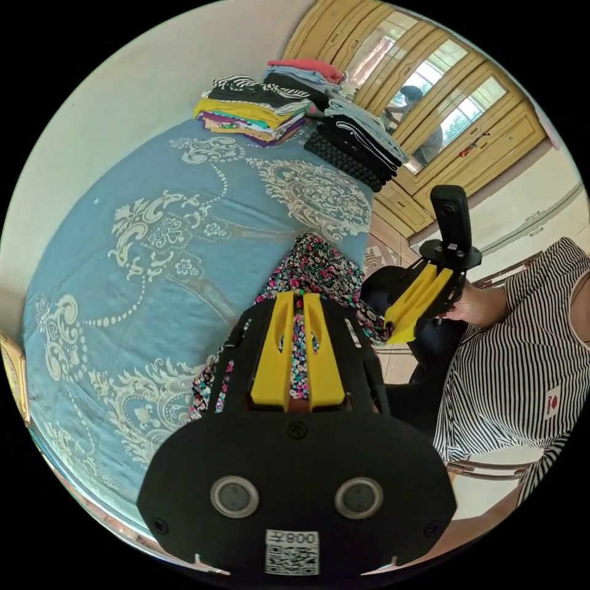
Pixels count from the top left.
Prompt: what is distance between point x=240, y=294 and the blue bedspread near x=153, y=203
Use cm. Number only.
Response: 43

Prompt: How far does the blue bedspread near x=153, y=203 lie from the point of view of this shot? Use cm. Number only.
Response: 38

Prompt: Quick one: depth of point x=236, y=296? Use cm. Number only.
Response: 41

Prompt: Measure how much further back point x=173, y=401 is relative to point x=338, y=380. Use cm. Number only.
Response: 23

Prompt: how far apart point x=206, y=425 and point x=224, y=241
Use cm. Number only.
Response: 47

